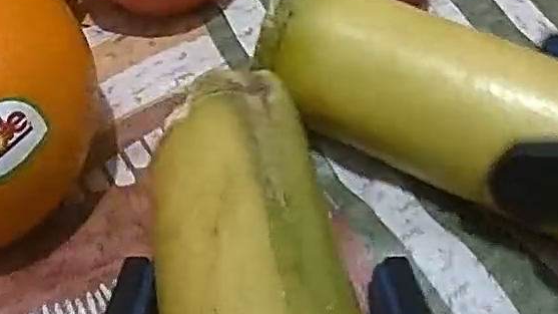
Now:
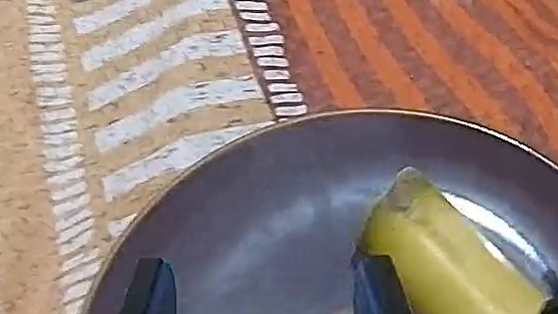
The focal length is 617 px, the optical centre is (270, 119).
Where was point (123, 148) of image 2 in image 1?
out of view
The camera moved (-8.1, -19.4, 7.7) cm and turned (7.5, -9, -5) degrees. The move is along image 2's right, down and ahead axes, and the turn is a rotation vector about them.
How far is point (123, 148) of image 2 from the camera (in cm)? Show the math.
Same point in image 1: out of view, so can't triangulate
Depth by eye: about 24.5 cm
